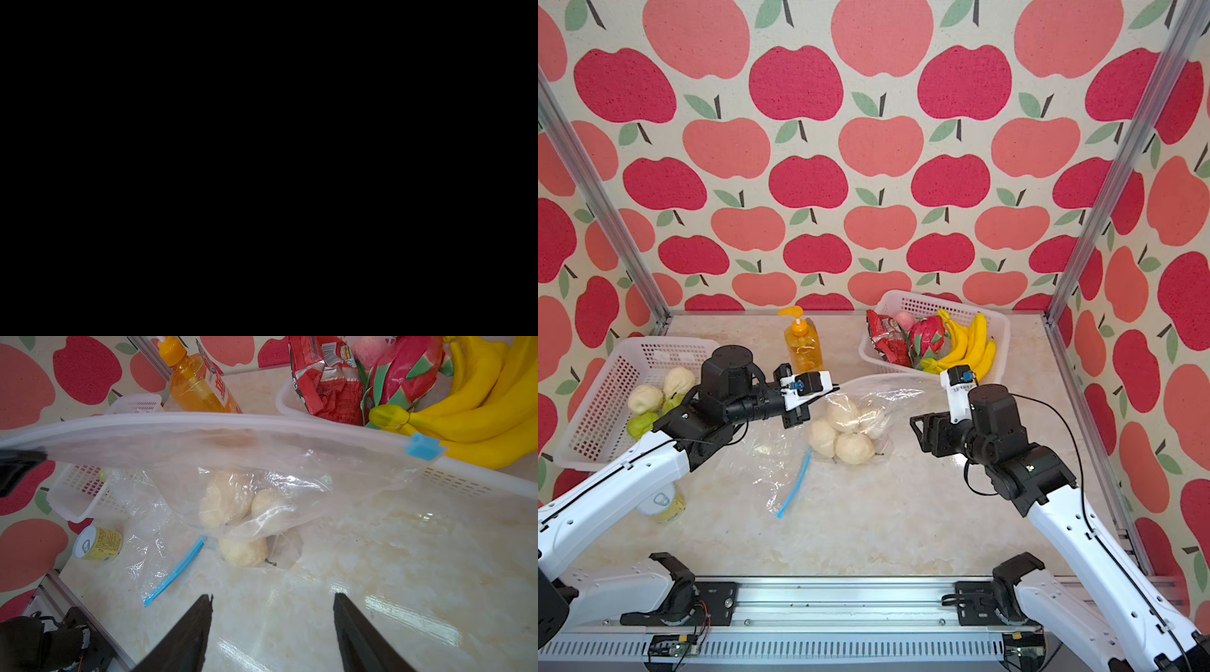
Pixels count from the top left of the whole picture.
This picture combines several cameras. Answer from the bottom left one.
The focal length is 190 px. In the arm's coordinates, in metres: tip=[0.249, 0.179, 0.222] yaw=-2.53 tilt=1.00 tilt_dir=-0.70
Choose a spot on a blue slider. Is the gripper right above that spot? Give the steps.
Blue slider: at (423, 448)
Spot straight below the gripper: (324, 606)
Gap right in the picture ≈ 0.085 m
Gap up in the picture ≈ 0.067 m
Picture right, in the arm's axes = (cos(yaw), sin(yaw)) = (cos(-2.53), sin(-2.53)) = (-0.819, -0.574)
Picture up, in the arm's axes = (-sin(yaw), cos(yaw)) = (0.574, -0.819)
Move = gap right · picture right + gap up · picture up = 0.085 · (-0.819, -0.574) + 0.067 · (0.574, -0.819) = (-0.031, -0.104) m
Target = tip + move = (0.249, 0.179) + (-0.031, -0.104) = (0.218, 0.075) m
Length of the move = √((-0.031)² + (-0.104)²) = 0.109 m
Lined up (within 0.02 m)? 0.109 ≥ 0.02, so no
